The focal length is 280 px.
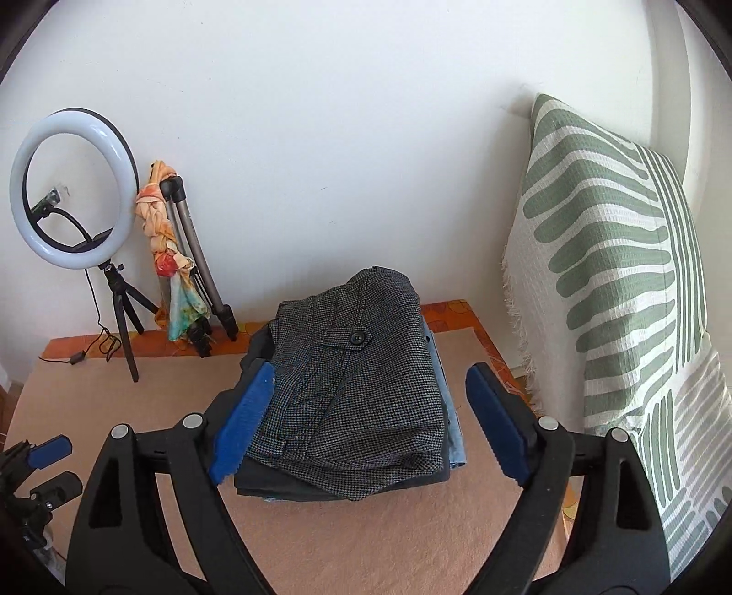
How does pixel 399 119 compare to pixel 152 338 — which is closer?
pixel 399 119

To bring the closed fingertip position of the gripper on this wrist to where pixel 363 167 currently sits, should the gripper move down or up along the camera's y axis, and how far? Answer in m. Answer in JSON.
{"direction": "up", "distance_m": 0.217}

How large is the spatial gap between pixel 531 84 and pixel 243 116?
0.452 metres

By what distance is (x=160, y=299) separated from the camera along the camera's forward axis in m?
0.462

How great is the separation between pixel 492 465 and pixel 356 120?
1.593 feet

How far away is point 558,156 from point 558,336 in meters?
0.257

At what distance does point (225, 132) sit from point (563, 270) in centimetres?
50.9

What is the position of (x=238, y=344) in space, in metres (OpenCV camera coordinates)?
(-0.230, 0.093, 0.468)

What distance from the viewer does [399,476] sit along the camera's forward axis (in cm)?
22.8

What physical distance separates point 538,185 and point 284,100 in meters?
0.375

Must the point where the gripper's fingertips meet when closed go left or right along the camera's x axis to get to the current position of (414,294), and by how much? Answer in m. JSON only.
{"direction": "right", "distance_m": 0.058}

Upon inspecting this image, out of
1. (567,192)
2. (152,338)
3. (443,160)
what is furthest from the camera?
(152,338)

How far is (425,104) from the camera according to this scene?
33.2 centimetres

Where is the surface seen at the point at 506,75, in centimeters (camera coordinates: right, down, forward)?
(22.0, -34.1, 30.5)

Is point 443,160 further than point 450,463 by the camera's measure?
Yes

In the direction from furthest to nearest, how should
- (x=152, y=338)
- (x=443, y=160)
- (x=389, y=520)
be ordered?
(x=152, y=338)
(x=443, y=160)
(x=389, y=520)

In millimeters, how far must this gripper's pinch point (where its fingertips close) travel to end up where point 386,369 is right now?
159

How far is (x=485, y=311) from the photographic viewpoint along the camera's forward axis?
580 mm

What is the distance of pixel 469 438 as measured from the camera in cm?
31.4

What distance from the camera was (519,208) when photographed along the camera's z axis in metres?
0.385

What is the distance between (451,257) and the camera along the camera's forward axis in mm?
491

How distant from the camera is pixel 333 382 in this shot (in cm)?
28.6

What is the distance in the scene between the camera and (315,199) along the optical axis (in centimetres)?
39.8

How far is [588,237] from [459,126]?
24.5 centimetres

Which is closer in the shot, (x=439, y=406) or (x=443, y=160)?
(x=439, y=406)

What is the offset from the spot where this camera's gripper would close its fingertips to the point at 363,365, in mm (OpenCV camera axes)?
(-5, 40, 166)

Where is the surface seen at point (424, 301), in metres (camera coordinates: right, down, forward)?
(0.111, 0.017, 0.539)
